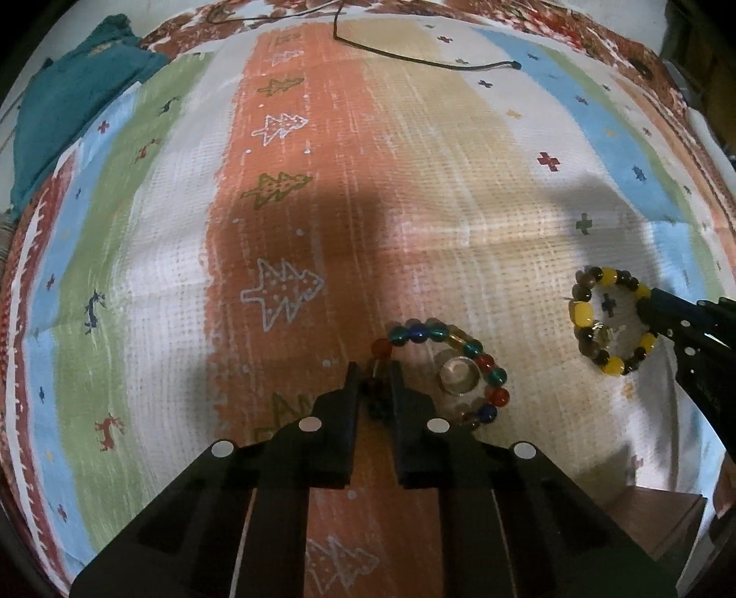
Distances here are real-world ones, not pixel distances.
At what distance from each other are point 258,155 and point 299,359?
138 mm

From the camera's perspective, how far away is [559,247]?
5.62 inches

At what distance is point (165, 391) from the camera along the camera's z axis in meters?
0.113

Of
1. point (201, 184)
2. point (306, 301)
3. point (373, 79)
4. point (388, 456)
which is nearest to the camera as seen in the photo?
point (388, 456)

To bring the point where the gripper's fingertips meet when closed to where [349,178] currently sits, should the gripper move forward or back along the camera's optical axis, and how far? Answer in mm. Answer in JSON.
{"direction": "forward", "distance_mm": 23}

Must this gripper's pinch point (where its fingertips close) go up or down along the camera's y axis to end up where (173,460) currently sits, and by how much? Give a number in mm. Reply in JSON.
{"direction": "down", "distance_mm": 46}

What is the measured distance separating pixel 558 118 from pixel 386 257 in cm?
23.7

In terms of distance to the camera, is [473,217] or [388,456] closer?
[388,456]

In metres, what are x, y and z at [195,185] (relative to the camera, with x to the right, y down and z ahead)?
(-0.120, -0.080, 0.152)

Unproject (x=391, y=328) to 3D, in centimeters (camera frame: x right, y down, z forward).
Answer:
(0.8, 1.1, 12.9)

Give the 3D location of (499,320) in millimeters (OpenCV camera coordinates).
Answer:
(63, 9, 131)

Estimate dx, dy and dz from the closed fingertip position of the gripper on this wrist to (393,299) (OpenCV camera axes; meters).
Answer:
(0.010, -0.037, 0.003)

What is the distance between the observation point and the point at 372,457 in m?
0.110

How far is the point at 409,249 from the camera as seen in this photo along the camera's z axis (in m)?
0.141

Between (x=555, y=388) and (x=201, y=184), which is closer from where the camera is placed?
(x=555, y=388)

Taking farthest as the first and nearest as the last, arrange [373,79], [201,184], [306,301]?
[373,79]
[201,184]
[306,301]

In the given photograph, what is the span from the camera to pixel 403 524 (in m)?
0.098

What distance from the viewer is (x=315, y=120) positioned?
171 millimetres

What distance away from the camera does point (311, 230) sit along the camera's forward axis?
0.141 meters

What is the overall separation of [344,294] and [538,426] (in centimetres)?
11.9

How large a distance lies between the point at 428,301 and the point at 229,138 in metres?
0.186

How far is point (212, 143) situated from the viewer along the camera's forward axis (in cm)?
16.6

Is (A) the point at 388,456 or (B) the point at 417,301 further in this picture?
(B) the point at 417,301

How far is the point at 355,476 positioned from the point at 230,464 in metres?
0.063

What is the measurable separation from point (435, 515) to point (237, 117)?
0.970 ft

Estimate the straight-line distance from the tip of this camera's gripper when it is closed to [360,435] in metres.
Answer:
0.029

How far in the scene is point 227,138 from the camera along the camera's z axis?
0.547ft
